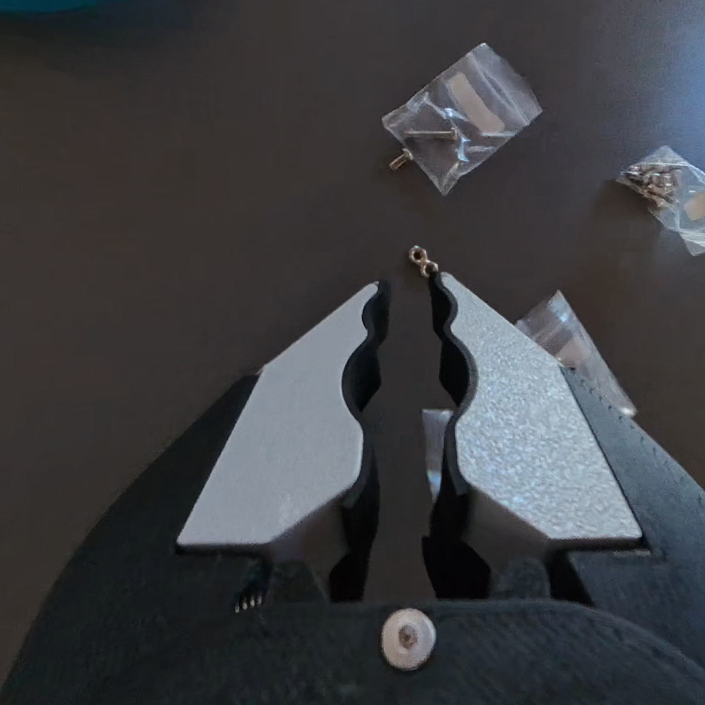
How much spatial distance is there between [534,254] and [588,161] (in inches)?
2.20

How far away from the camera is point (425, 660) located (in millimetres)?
51

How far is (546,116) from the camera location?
0.610 ft

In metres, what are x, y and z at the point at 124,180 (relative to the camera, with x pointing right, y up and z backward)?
(-0.073, 0.057, -0.158)

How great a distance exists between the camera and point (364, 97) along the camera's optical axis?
173 mm

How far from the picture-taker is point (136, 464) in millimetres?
151

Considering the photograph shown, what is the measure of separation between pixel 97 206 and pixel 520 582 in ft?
0.529

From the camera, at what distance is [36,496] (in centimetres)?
14.7

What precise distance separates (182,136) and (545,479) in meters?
0.159

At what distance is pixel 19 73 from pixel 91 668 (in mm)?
176

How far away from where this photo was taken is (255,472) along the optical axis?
0.078 m

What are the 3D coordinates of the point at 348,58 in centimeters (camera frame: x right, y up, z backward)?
(0.0, 11.7, -17.4)

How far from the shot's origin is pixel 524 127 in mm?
182

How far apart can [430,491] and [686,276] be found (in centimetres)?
15.5

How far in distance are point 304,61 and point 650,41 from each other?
0.178m

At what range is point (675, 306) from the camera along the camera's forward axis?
0.185 m

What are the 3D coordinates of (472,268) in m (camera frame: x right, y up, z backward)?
(0.049, 0.034, -0.173)

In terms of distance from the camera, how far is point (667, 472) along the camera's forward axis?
0.223 ft
